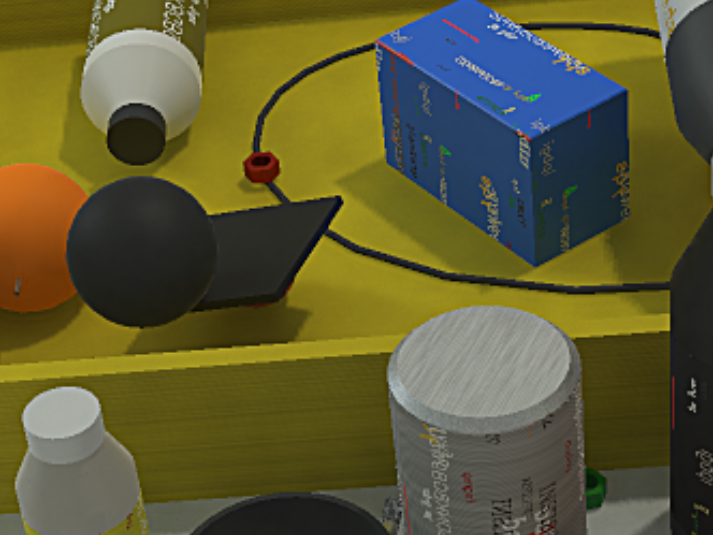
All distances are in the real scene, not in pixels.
Going straight from the spot at pixel <651, 299> to the spot at pixel <422, 480> covers 0.228 metres.
Of the spot at pixel <617, 286> and the spot at pixel <422, 480>, the one in front from the camera's view is the spot at pixel <422, 480>.
The range from the camera to the spot at pixel <61, 334> is 1.053 metres.
As the crow flies, the spot at pixel <61, 334> to the spot at pixel <617, 286> is 0.265 metres.
The picture puts the spot at pixel <308, 142> at a depth of 1.163 metres.
From the lens, the spot at pixel <3, 405> is about 0.923 metres away.
